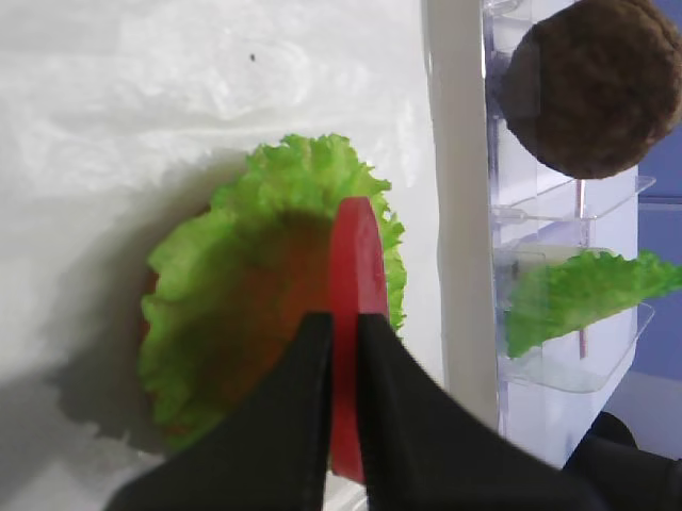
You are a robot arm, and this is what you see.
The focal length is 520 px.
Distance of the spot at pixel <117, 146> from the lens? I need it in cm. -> 14.4 cm.
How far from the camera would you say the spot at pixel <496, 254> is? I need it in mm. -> 323 mm.
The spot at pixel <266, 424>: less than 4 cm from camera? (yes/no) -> No.
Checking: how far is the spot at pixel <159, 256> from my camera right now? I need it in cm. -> 13.0 cm.
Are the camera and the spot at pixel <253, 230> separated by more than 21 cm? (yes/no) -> No.
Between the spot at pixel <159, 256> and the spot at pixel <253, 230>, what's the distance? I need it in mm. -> 26 mm.
